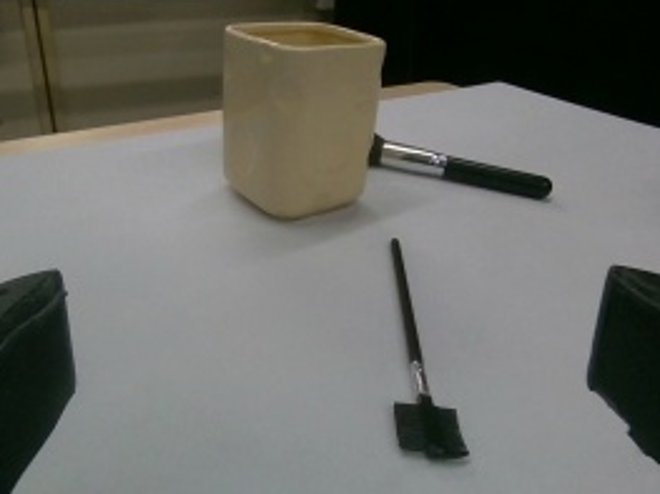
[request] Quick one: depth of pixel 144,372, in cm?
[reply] 22.4cm
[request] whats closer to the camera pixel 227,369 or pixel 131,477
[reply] pixel 131,477
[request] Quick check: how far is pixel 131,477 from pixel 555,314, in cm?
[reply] 22.2cm
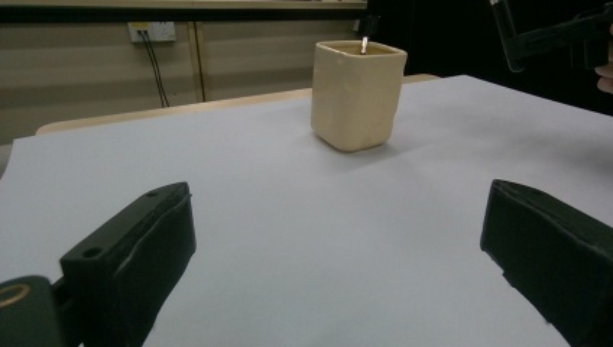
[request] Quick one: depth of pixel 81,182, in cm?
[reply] 29.1cm
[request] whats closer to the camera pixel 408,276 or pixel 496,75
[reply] pixel 408,276
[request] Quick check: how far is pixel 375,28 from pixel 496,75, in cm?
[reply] 96.8cm
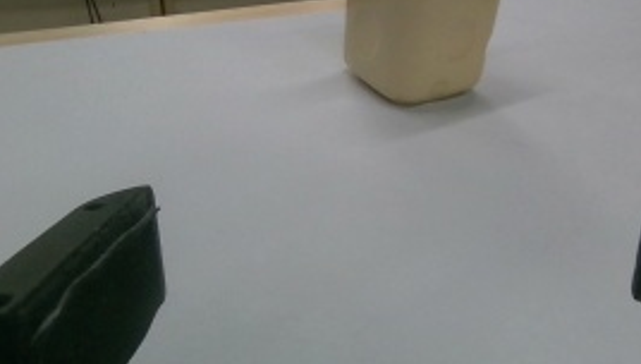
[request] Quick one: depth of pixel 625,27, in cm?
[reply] 51.1cm
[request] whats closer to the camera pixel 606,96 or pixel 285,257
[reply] pixel 285,257
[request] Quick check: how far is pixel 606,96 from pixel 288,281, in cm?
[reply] 29.6cm
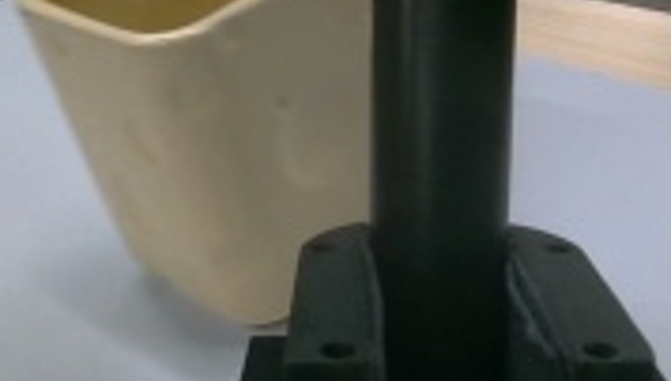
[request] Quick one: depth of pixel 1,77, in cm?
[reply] 46.2cm
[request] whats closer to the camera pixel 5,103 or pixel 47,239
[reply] pixel 47,239
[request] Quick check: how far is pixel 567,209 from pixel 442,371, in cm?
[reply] 22.0cm
